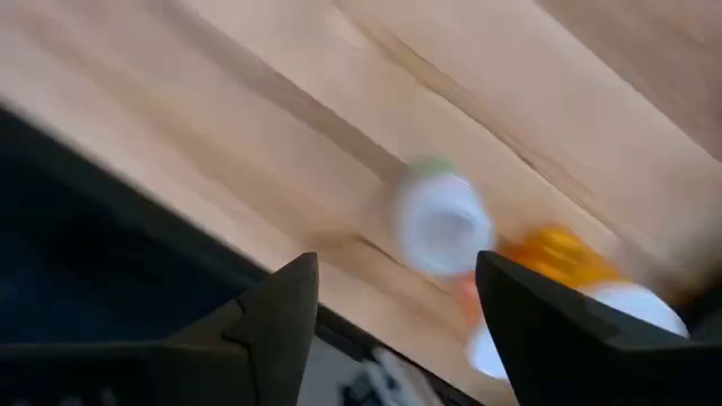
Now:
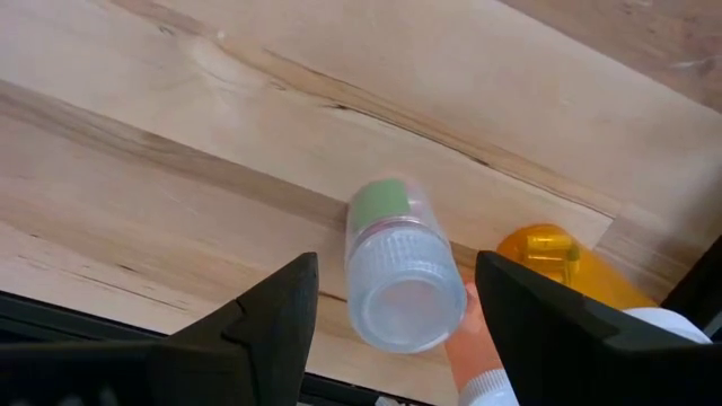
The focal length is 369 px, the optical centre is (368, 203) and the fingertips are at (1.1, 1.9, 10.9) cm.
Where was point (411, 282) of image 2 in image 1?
[446, 214]
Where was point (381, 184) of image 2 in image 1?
[437, 163]
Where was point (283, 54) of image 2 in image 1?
[399, 36]
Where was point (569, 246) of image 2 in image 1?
[579, 249]
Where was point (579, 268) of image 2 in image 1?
[584, 270]
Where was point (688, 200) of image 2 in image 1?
[690, 239]
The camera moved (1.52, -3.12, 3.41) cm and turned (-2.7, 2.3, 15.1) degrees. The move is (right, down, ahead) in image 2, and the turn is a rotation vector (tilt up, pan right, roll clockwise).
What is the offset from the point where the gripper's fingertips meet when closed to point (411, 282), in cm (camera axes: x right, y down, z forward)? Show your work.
In image 1: (446, 214)
Lens distortion: small
Corrected for the turn = (446, 214) rotated by (2.7, -2.3, -15.1) degrees = (429, 178)
Shift in y = 178 − 282 = -104 px
Pixels from centre = 178 − 203 = -25 px
Depth = (focal length × move down − pixels from centre × move ahead) ÷ shift = (369 × (-3.12) − (-25) × 3.41) ÷ (-104) = (-1151.28 − (-85.25)) ÷ (-104) = -1066.03 ÷ (-104) = 10.3 cm
Right of the camera = (x − centre x) × depth ÷ focal length = (411 − 368) × 10.3 ÷ 369 = 1.2 cm
Down from the camera = (y − centre y) × depth ÷ focal length = (282 − 203) × 10.3 ÷ 369 = 2.2 cm
From the fingertips = (right, down, depth) − fingertips = (1.2, 2.2, 10.3) − (1.1, 1.9, 10.9) = (0.1, 0.3, -0.6) cm
Would closing now pinch that exact spot? yes
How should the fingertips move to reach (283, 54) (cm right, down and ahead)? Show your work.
In image 1: (399, 36)
Lens distortion: small
Corrected for the turn = (399, 36) rotated by (2.7, -2.3, -15.1) degrees = (337, 14)
Shift in x = 337 − 283 = 54 px
Pixels from centre = 337 − 368 = -31 px
Depth = (focal length × move right − pixels from centre × move ahead) ÷ shift = (369 × 1.52 − (-31) × 3.41) ÷ 54 = (560.88 − (-105.71)) ÷ 54 = 666.59 ÷ 54 = 12.3 cm
Right of the camera = (x − centre x) × depth ÷ focal length = (283 − 368) × 12.3 ÷ 369 = -2.8 cm
Down from the camera = (y − centre y) × depth ÷ focal length = (54 − 203) × 12.3 ÷ 369 = -5.0 cm
From the fingertips = (right, down, depth) − fingertips = (-2.8, -5.0, 12.3) − (1.1, 1.9, 10.9) = (-3.9, -6.9, 1.4) cm
Would closing now pinch that exact spot? no
